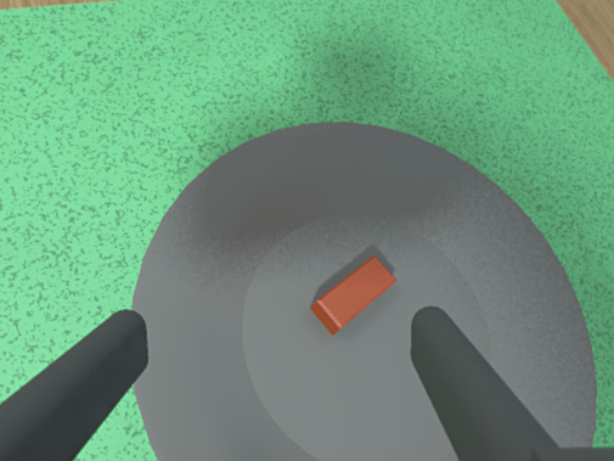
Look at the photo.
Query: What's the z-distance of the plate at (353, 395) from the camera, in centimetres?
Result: Looks like 25.6 cm.
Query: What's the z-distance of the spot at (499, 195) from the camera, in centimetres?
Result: Looks like 31.5 cm.
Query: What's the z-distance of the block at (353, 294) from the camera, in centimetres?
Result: Looks like 26.3 cm.
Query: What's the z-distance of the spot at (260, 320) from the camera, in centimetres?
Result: Looks like 26.1 cm.
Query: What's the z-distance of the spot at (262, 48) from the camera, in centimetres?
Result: Looks like 34.6 cm.
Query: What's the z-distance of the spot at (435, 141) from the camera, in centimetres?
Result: Looks like 35.1 cm.
